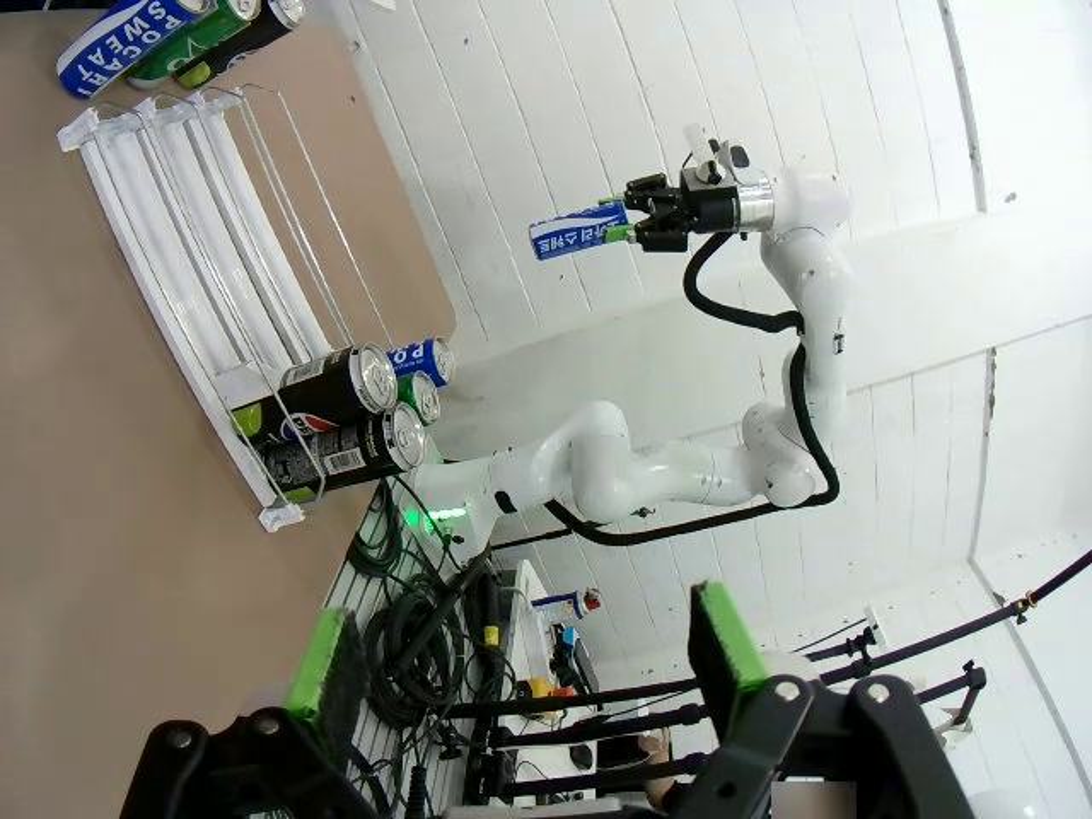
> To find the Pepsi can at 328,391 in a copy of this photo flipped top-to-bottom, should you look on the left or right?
left
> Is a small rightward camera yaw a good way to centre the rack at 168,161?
no
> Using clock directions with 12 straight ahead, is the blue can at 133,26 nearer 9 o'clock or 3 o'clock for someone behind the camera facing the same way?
9 o'clock
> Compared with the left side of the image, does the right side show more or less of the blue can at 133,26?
less
